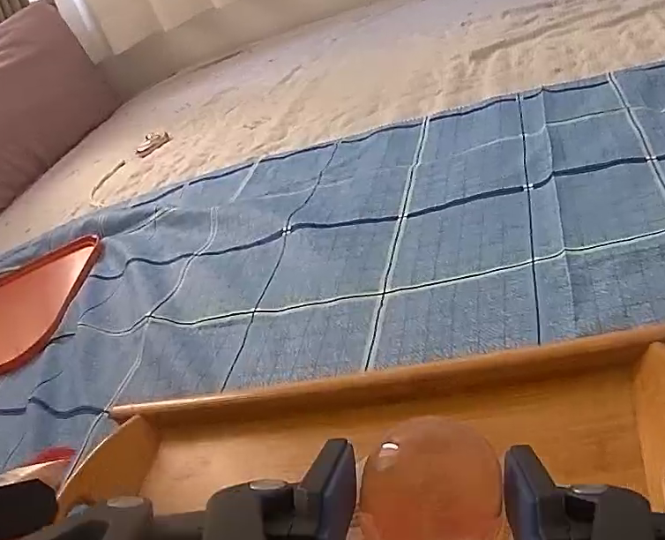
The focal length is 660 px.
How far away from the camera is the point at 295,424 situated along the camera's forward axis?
0.385 meters

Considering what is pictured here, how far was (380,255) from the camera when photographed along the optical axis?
0.521 meters

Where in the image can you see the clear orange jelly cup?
(429,499)

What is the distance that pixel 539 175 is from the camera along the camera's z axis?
0.530m

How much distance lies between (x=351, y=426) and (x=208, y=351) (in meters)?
0.174

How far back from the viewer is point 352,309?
475 mm

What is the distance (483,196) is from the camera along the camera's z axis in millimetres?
535

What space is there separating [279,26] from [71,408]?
50.47 inches

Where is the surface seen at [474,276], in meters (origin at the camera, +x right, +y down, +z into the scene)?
(0.098, 0.004, 0.452)

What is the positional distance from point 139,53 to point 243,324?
1.399 m

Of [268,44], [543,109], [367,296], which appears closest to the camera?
[367,296]

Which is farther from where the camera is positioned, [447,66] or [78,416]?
[447,66]

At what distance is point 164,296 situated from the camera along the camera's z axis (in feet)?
1.983

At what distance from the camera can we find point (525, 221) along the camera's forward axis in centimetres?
48.2

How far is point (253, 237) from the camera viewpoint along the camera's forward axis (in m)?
0.632

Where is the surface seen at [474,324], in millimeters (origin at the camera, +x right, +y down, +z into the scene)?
(90, 34, 411)

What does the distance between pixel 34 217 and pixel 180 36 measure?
72.3 centimetres

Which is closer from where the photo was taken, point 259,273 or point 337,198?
point 259,273
